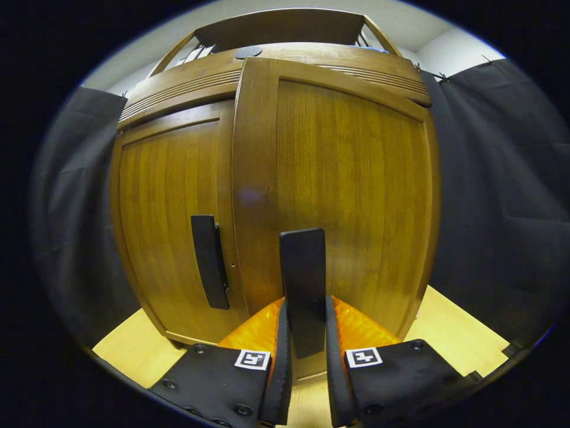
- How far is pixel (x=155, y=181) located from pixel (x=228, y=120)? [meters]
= 0.150
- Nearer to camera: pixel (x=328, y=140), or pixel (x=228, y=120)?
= pixel (x=328, y=140)
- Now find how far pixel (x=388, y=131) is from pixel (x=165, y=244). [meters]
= 0.356
